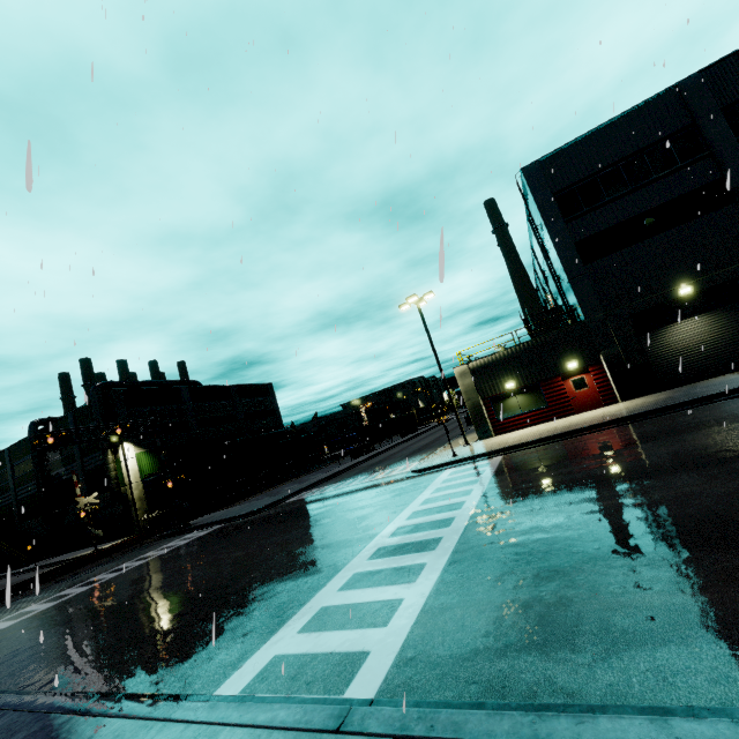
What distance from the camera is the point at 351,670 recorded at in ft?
16.7

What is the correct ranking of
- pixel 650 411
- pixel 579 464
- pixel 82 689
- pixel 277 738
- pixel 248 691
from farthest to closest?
pixel 650 411 > pixel 579 464 > pixel 82 689 > pixel 248 691 > pixel 277 738

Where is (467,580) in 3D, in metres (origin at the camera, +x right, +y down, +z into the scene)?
(1.74, 3.75, 6.58)

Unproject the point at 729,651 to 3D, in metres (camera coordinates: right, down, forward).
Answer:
(3.45, 2.71, 3.54)

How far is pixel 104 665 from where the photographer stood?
26.1 feet

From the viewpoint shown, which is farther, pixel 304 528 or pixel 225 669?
pixel 304 528

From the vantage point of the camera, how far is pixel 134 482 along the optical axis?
37.3 meters

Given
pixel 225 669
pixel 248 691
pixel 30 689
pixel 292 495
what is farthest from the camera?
pixel 292 495

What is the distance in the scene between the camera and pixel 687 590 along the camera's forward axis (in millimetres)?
4547

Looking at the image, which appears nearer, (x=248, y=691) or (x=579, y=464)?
(x=248, y=691)

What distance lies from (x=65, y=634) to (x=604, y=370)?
25.7m

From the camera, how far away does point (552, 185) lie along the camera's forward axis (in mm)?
21953

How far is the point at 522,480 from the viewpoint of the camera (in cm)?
1192

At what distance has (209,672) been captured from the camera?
6.26m

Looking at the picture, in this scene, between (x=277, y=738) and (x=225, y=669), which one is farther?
(x=225, y=669)

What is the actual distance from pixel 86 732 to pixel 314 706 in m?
3.71

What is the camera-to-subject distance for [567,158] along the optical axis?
21.6 m

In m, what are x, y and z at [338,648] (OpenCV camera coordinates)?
(-0.48, 4.33, 5.74)

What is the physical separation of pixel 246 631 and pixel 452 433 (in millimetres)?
34024

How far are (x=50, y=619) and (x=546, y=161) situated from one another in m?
32.4

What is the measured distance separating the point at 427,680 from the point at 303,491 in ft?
85.8

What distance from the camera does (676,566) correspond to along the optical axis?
509 cm

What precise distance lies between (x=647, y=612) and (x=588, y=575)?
3.78 feet
